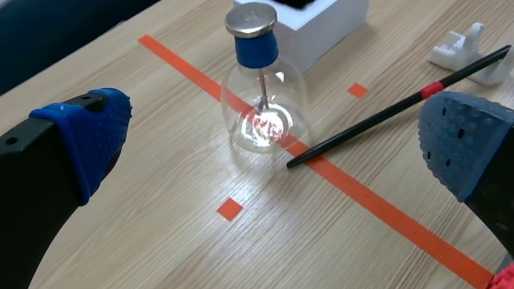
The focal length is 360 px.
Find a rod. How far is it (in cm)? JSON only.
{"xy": [374, 120], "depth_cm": 39.9}
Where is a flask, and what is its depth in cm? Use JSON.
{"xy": [260, 111], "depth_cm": 36.2}
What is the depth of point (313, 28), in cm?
45.0
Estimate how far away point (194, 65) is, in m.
0.53
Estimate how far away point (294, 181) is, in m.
0.38
